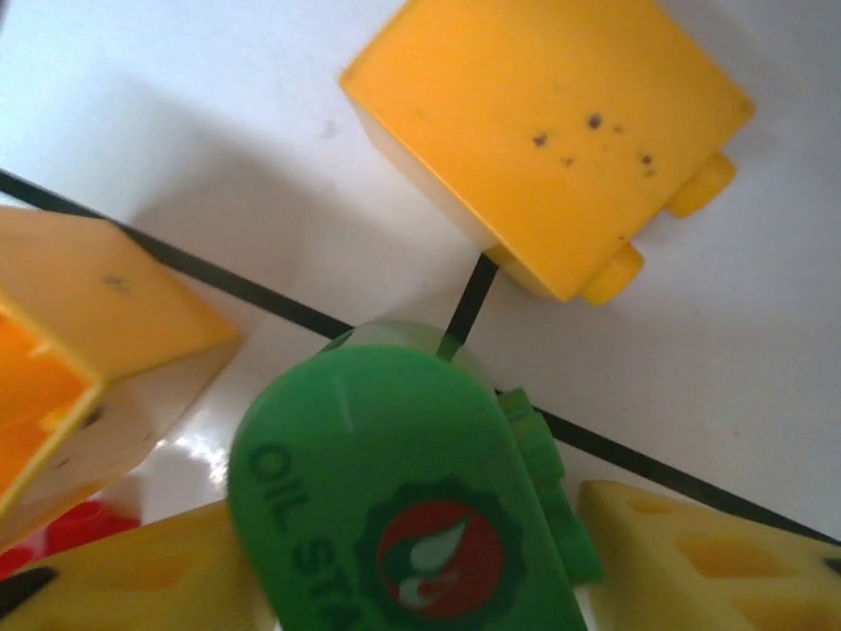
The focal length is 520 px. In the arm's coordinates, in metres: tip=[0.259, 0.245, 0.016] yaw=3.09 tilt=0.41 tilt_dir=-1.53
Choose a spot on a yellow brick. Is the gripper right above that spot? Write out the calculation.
Yellow brick: pixel (552, 132)
Spot straight below the gripper: (431, 512)
Gap right in the picture ~ 0.016 m
Gap up in the picture ~ 0.057 m
Picture right, in the arm's axes = (cos(yaw), sin(yaw)) = (cos(3.09), sin(3.09)) = (-0.999, 0.052)
Picture up, in the arm's axes = (-sin(yaw), cos(yaw)) = (-0.052, -0.999)
Move = gap right * picture right + gap up * picture up = 0.016 * (-0.999, 0.052) + 0.057 * (-0.052, -0.999) = (-0.019, -0.056) m
Goal = tip + move = (0.259, 0.245) + (-0.019, -0.056) = (0.240, 0.189) m
Distance to move = sqrt((-0.019)**2 + (-0.056)**2) = 0.059 m
Lined up (within 0.02 m)? 0.059 >= 0.02, so no
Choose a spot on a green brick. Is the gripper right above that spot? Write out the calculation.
Green brick: pixel (396, 500)
Spot straight below the gripper: (431, 512)
Gap right in the picture ~ -0.004 m
Gap up in the picture ~ 0.013 m
Picture right, in the arm's axes = (cos(yaw), sin(yaw)) = (cos(3.09), sin(3.09)) = (-0.999, 0.052)
Picture up, in the arm's axes = (-sin(yaw), cos(yaw)) = (-0.052, -0.999)
Move = gap right * picture right + gap up * picture up = -0.004 * (-0.999, 0.052) + 0.013 * (-0.052, -0.999) = (0.003, -0.013) m
Goal = tip + move = (0.259, 0.245) + (0.003, -0.013) = (0.262, 0.232) m
Distance to move = sqrt(0.003**2 + (-0.013)**2) = 0.013 m
Lined up (within 0.02 m)? 0.013 < 0.02, so yes
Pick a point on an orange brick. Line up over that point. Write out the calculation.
Orange brick: pixel (79, 355)
Spot straight below the gripper: (431, 512)
Gap right in the picture ~ -0.036 m
Gap up in the picture ~ 0.033 m
Picture right, in the arm's axes = (cos(yaw), sin(yaw)) = (cos(3.09), sin(3.09)) = (-0.999, 0.052)
Picture up, in the arm's axes = (-sin(yaw), cos(yaw)) = (-0.052, -0.999)
Move = gap right * picture right + gap up * picture up = -0.036 * (-0.999, 0.052) + 0.033 * (-0.052, -0.999) = (0.034, -0.035) m
Goal = tip + move = (0.259, 0.245) + (0.034, -0.035) = (0.293, 0.210) m
Distance to move = sqrt(0.034**2 + (-0.035)**2) = 0.049 m
Lined up to begin with (within 0.02 m)? 0.049 >= 0.02, so no
